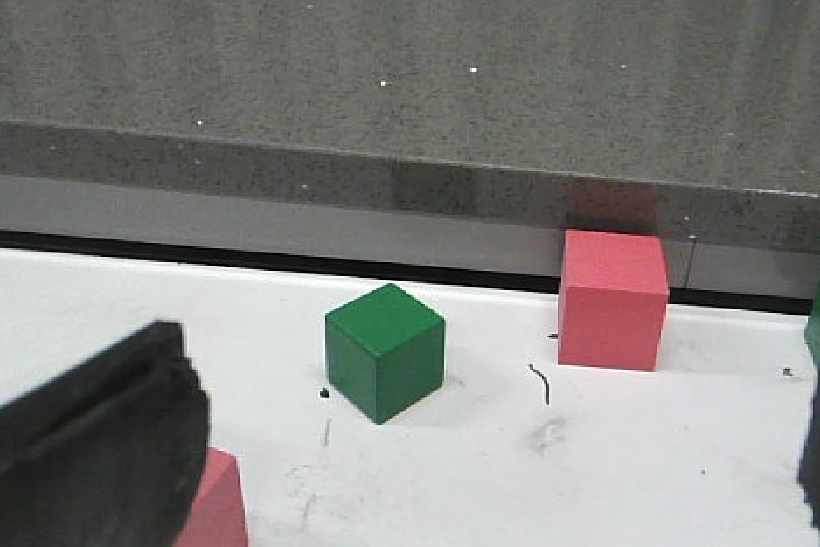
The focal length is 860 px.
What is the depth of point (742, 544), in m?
0.42
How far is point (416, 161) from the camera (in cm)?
53.3
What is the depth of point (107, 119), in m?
0.54
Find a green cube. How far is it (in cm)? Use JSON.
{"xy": [387, 336], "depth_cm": 45.6}
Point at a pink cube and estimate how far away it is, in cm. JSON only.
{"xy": [616, 280], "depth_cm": 49.6}
